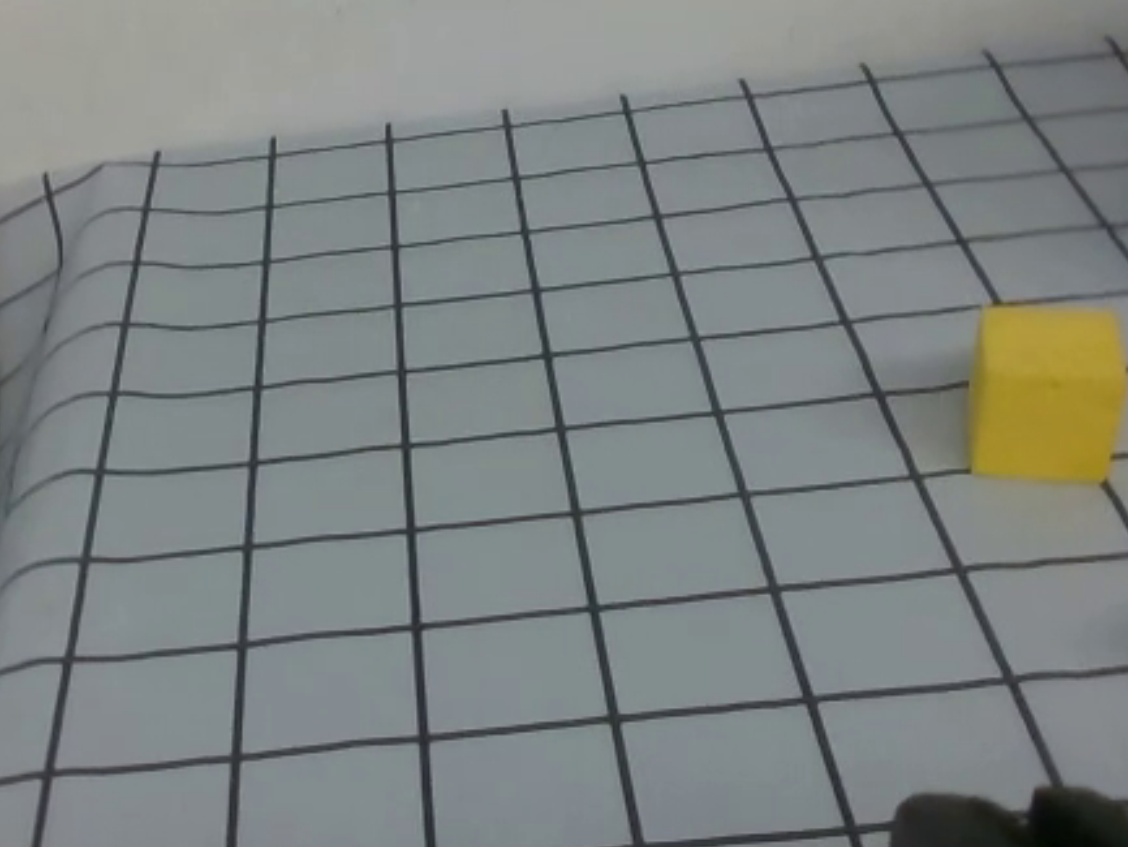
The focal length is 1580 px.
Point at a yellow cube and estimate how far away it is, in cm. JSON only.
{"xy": [1045, 389], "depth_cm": 45.0}
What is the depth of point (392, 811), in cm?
40.1
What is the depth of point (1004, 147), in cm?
63.0
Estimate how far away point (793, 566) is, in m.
0.45
